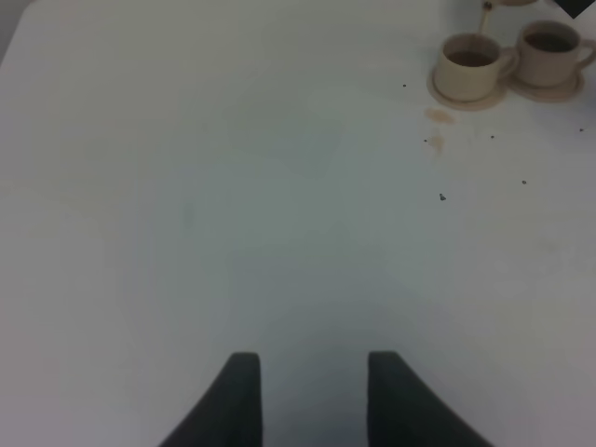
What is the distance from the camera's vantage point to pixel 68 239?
1.441 feet

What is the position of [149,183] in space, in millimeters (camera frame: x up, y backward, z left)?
(36, -471, 128)

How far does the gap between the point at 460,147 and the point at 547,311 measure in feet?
0.525

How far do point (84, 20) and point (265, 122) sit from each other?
26.0 centimetres

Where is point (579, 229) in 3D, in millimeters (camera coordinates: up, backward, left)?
(-2, -426, -207)

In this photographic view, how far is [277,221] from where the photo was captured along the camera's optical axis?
441 millimetres

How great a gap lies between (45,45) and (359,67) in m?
0.327

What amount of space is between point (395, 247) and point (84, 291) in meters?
0.229

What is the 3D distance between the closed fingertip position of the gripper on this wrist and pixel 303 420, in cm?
24.1

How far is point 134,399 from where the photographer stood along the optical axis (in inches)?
14.20

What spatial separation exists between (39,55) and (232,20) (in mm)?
200

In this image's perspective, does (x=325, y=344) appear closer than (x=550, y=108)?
Yes

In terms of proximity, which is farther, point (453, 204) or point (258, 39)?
point (258, 39)

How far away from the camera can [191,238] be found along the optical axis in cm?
43.4

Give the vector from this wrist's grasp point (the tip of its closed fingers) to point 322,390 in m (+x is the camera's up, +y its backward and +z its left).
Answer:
(-0.073, -0.234, -0.009)

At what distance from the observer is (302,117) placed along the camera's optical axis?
512mm

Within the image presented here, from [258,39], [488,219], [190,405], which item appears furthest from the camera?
[258,39]

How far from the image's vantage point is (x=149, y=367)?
372 millimetres

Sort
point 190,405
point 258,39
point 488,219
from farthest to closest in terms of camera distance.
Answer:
point 258,39, point 488,219, point 190,405

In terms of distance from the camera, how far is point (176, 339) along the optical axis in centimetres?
38.3

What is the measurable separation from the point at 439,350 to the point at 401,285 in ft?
0.174

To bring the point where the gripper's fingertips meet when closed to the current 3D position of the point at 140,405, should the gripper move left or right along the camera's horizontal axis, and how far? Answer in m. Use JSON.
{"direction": "left", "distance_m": 0.106}

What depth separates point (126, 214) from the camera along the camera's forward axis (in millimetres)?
452

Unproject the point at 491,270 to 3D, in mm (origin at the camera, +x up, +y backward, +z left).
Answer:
(-31, -406, -135)

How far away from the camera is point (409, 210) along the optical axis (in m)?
0.442

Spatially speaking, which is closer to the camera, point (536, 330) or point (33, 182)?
point (536, 330)

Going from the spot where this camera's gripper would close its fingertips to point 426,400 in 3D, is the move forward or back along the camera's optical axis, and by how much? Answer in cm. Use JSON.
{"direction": "back", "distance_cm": 2.5}
